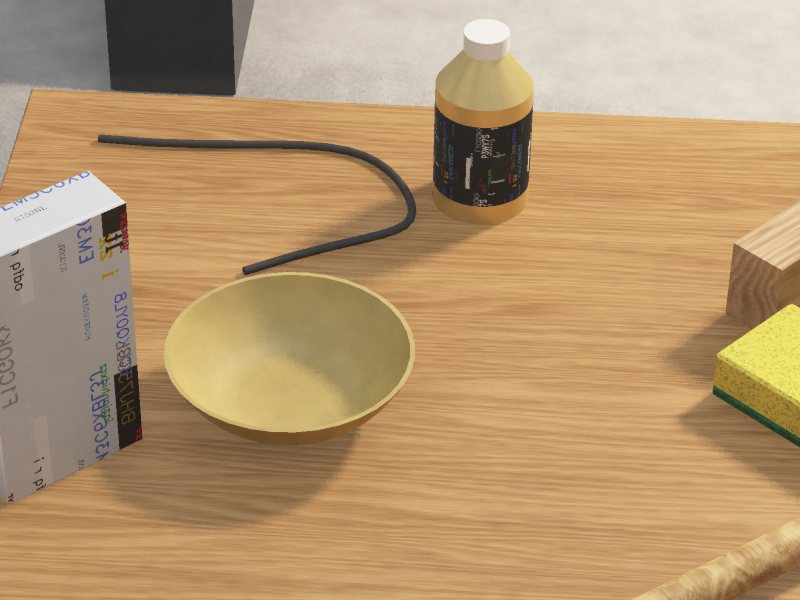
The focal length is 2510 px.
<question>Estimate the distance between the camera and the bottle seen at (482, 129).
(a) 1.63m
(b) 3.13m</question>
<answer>a</answer>
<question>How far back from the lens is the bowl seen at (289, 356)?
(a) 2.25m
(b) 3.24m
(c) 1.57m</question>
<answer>c</answer>
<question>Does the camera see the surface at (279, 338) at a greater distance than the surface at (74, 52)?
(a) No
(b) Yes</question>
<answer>a</answer>
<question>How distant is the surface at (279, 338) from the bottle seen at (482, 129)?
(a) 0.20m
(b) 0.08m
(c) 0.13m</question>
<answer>a</answer>
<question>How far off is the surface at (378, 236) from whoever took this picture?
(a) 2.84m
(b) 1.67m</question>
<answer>b</answer>
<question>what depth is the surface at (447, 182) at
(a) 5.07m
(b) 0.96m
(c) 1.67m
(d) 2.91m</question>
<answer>c</answer>
